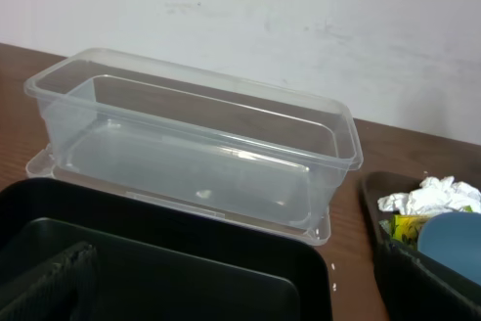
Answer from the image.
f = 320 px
**Question:** In gripper-forward terms, how far away is the black tray at (190, 267) from the tips? Give it in mm. No need to be exact. Don't use digits.
**Answer:** One hundred thirty millimetres

**Question:** Which way should the end effector shift to line up with the light-blue bowl at (474, 243), left or right?
**Answer:** Right

**Question:** Is the black tray at (190, 267) left or right of the robot hand?
**Answer:** Left

**Question:** What vertical correction in the tool frame aligns the tool tip with the black tray at (190, 267)? Give it in mm. No need to be exact. Don't use digits.
**Answer:** Down by one hundred forty-five millimetres

**Question:** Would a 90 millimetres advance of the TCP along its approach vector fall short of the light-blue bowl at (474, 243)?
**Answer:** Yes

